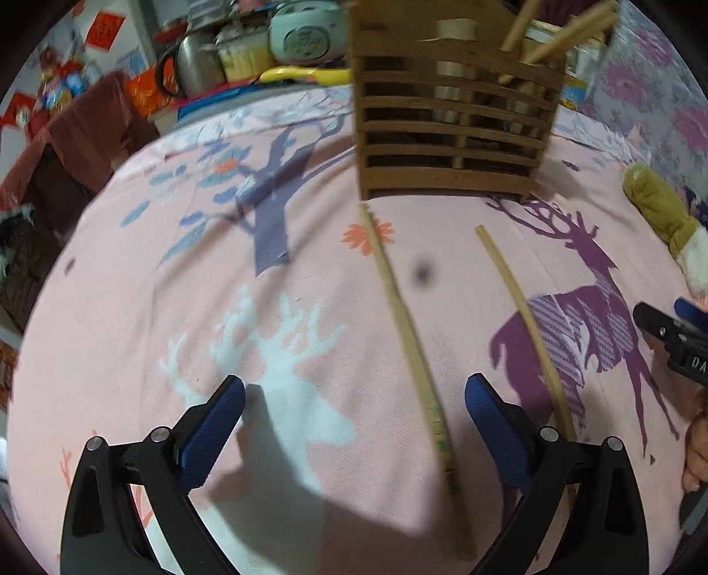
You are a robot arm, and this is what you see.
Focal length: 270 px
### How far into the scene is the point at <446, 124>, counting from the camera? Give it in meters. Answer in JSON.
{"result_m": 0.136}

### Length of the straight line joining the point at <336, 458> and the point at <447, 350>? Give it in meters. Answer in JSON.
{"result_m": 0.069}

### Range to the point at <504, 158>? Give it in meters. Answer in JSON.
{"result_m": 0.152}

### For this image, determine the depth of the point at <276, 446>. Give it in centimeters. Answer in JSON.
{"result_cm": 9.9}

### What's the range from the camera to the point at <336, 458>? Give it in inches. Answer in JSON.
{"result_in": 3.8}

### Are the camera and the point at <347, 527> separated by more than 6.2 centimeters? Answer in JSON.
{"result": true}

